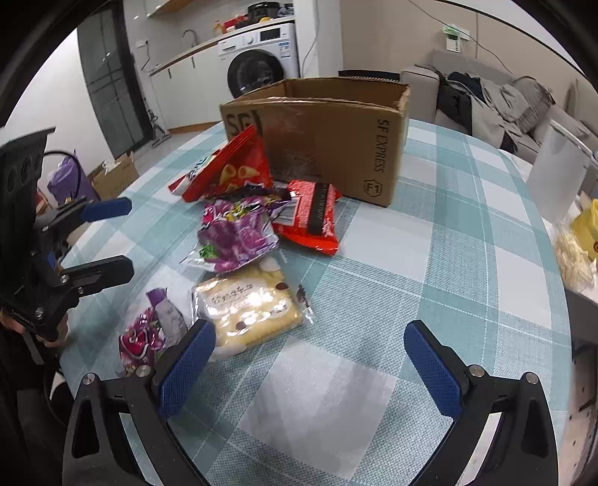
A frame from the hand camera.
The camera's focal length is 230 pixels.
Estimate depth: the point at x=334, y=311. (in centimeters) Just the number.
14.4
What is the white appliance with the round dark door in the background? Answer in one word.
Washer
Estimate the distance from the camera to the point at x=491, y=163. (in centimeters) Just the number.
26.2
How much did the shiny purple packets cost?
I can't tell what they cost from this photo.
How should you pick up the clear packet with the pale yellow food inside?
Grip it gently by its edges so the food inside doesn't get crushed.
